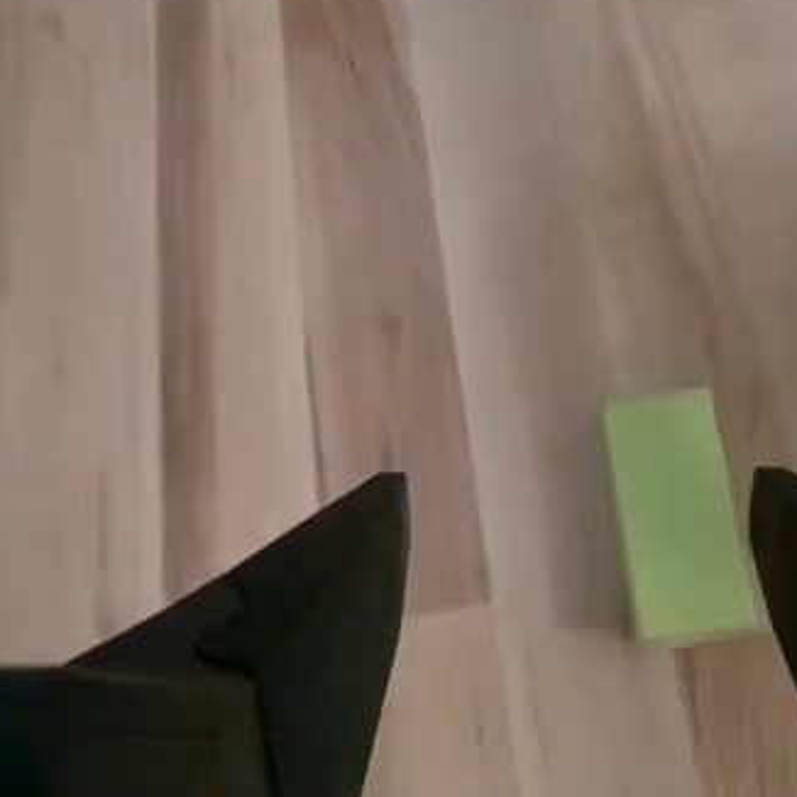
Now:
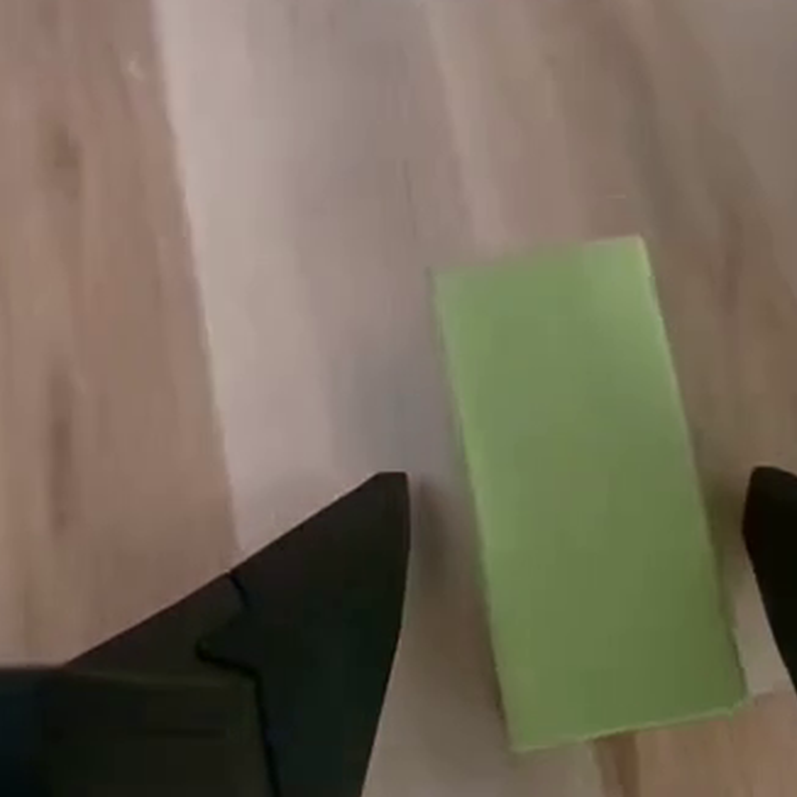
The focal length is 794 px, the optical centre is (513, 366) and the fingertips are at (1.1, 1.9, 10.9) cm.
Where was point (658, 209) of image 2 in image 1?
[716, 368]
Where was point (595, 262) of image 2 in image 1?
[682, 407]
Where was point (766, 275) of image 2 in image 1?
[773, 412]
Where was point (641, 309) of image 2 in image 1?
[709, 437]
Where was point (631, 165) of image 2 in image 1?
[702, 343]
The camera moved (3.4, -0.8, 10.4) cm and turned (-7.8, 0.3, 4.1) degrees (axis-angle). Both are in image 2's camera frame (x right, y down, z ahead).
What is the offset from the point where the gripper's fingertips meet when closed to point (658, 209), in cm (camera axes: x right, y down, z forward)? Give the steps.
Match in image 1: (716, 368)
Lens distortion: small
Without the rotation = (716, 368) rotated by (7.8, -0.3, -4.1) degrees = (709, 245)
Disparity in x = 709 - 658 = 51 px
Pixels from centre = 709 - 513 = 196 px
Depth = (focal length * move right - pixels from centre * move ahead) / disparity = (794 * 3.4 - 196 * 10.4) / 51 = (2699.6 - 2038.4) / 51 = 661.2 / 51 = 13.0 cm
Right of the camera = (x - centre x) * depth / focal length = (658 - 513) * 13.0 / 794 = 2.4 cm
Down from the camera = (y - centre y) * depth / focal length = (209 - 366) * 13.0 / 794 = -2.6 cm
Offset = (right, down, depth) - fingertips = (2.4, -2.6, 13.0) - (1.1, 1.9, 10.9) = (1.3, -4.5, 2.1) cm
Is that point where the fingertips would close? no
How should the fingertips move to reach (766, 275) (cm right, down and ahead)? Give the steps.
Match in image 1: (773, 412)
Lens distortion: small, but the shift is too small to rely on once the turn is undone
Depth by eye: about 12.2 cm
Right of the camera = (x - centre x) * depth / focal length = (766 - 513) * 12.2 / 794 = 3.9 cm
Down from the camera = (y - centre y) * depth / focal length = (275 - 366) * 12.2 / 794 = -1.4 cm
Offset = (right, down, depth) - fingertips = (3.9, -1.4, 12.2) - (1.1, 1.9, 10.9) = (2.8, -3.3, 1.3) cm
Is that point where the fingertips would close? no
